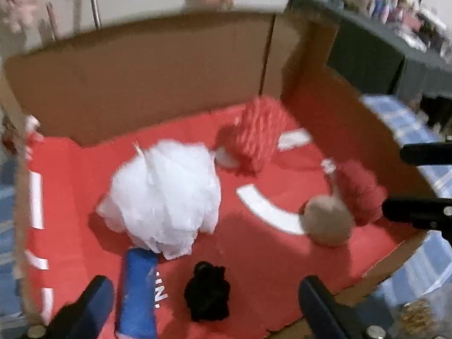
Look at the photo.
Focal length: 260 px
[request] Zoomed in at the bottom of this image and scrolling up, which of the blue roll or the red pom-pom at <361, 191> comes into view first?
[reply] The blue roll.
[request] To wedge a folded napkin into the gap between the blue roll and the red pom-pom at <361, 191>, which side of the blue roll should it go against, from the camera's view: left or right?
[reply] Right.
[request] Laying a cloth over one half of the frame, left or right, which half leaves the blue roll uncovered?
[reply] Right.
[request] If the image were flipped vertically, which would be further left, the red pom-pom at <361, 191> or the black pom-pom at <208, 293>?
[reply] The black pom-pom.
